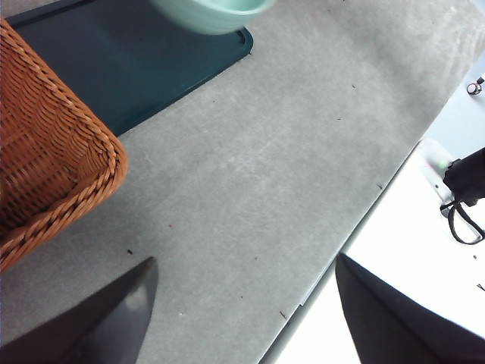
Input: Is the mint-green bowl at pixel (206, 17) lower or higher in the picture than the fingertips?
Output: higher
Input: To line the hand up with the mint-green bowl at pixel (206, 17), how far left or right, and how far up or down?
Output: 39 mm to the left, then 102 mm up
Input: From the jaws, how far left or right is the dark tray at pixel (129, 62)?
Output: 133 mm to the left
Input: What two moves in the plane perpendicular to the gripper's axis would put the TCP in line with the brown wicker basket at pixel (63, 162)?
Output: 165 mm to the left, then 20 mm down
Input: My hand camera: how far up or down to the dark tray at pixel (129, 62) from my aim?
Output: 61 mm up
